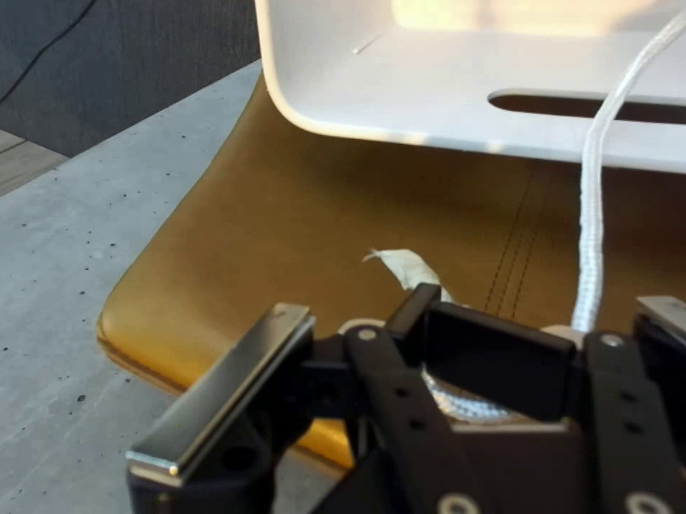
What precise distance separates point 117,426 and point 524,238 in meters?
0.287

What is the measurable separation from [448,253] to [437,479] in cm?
19.5

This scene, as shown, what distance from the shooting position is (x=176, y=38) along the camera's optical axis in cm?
128.0

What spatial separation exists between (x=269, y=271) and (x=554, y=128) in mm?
142

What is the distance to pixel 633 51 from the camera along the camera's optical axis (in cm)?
28.4

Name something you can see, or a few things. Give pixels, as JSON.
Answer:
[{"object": "thin white rope", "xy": [592, 214]}]

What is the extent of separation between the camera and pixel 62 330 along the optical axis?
40.2 cm

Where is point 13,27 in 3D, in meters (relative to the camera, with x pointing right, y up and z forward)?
(-0.913, 0.638, 1.440)

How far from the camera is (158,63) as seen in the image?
1334mm

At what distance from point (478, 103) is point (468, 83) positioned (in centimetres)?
2.3

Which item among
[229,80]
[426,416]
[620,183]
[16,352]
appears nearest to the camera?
[426,416]

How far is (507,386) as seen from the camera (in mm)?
138

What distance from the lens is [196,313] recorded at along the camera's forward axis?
23.5 cm

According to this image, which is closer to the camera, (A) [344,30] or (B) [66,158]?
(A) [344,30]

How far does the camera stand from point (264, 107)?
0.341 m

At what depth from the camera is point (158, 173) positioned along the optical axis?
58.8 cm

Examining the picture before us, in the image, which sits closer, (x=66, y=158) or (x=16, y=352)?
(x=16, y=352)

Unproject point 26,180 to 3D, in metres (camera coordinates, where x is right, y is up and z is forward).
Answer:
(-0.896, 0.218, 1.471)
